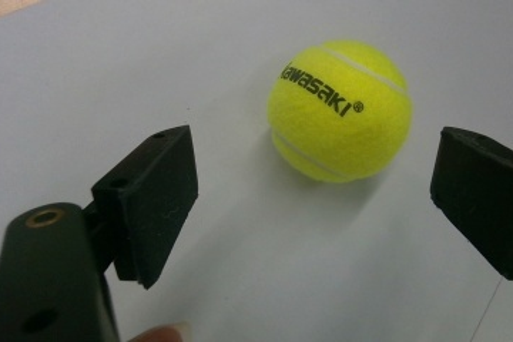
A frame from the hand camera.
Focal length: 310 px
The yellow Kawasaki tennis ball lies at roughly 12 cm from the camera.
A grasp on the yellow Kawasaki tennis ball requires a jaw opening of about 6 cm.
